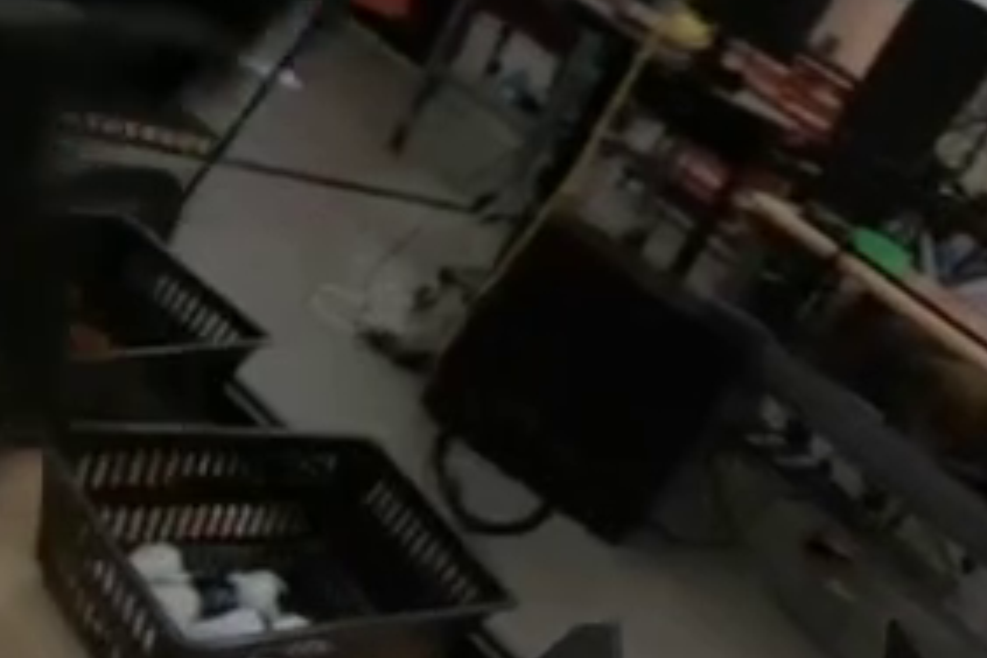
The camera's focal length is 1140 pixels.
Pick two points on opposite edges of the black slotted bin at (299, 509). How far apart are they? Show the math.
True span ≈ 16.5 cm
Opposite edges: (43, 577), (488, 577)
Apparent span = 488 - 43 = 445 px
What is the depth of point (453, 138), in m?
4.409
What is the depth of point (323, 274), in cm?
309.0
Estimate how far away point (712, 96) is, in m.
2.851
